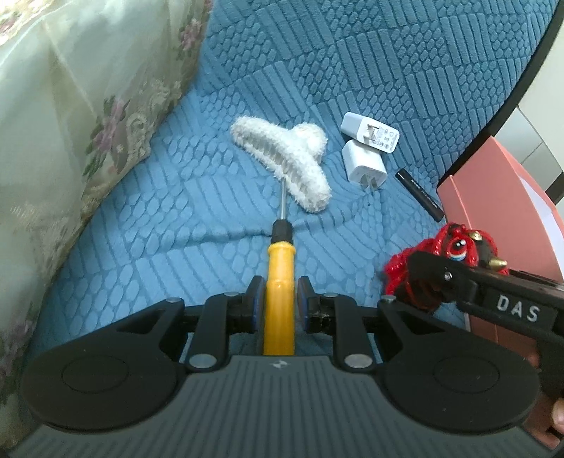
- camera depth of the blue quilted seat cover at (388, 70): 24.1cm
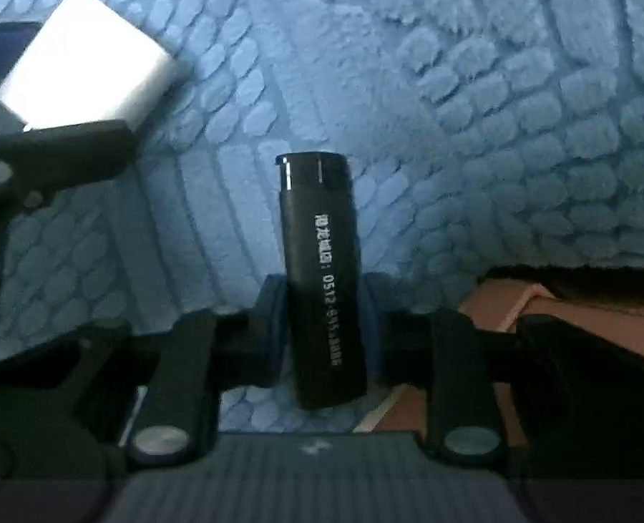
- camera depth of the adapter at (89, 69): 11.6cm
